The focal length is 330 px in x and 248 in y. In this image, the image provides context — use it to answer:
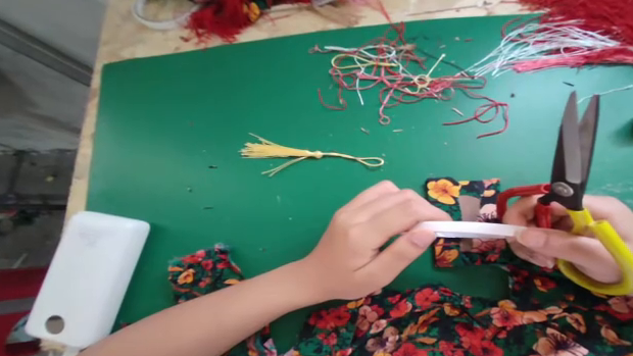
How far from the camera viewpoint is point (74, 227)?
1.055 feet

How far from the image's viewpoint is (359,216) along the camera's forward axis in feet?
0.67

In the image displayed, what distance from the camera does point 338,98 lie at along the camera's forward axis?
0.32m

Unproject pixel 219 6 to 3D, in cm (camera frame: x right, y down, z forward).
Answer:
(-8.9, -21.9, 37.9)

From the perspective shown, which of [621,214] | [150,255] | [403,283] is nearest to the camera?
[621,214]

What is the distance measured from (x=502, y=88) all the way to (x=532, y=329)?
255mm

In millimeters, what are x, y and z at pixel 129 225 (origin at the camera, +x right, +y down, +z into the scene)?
(-162, 59, 313)

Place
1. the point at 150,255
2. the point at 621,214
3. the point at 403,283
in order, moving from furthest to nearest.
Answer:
the point at 150,255
the point at 403,283
the point at 621,214

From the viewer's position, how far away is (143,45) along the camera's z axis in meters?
0.42

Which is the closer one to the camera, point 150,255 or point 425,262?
point 425,262

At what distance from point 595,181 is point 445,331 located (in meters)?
0.19

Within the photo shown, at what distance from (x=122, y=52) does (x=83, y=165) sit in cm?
16.9

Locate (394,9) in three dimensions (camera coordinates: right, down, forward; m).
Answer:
(0.079, -0.207, 0.335)

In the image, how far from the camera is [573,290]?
19.5 cm

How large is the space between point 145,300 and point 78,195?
0.17 m

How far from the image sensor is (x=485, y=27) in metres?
0.29

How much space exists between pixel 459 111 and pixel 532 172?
91 millimetres

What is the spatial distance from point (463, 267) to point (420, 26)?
0.28 m

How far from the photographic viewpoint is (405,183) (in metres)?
0.27

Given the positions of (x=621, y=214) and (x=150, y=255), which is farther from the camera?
(x=150, y=255)

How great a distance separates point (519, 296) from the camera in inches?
8.02

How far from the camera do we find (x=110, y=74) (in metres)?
0.41
